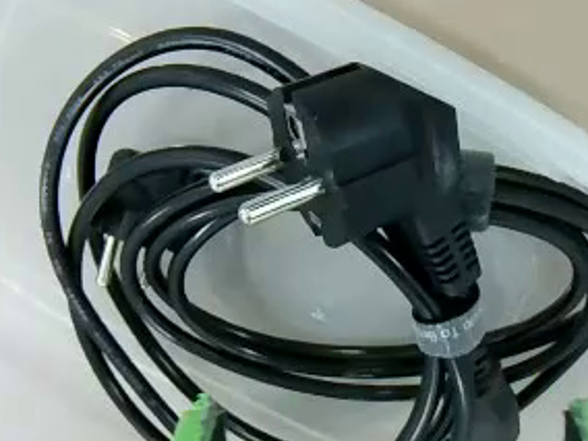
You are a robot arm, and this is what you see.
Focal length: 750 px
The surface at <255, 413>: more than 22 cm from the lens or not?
Yes.

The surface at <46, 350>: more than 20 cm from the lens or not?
Yes.

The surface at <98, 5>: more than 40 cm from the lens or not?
No.

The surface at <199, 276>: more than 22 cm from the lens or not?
Yes.

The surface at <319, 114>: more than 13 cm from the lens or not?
Yes.

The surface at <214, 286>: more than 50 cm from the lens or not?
No.

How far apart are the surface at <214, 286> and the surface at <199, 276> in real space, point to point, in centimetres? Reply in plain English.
About 0.7 cm apart.

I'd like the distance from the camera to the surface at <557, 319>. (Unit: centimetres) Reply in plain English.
Estimated at 23.5 cm.

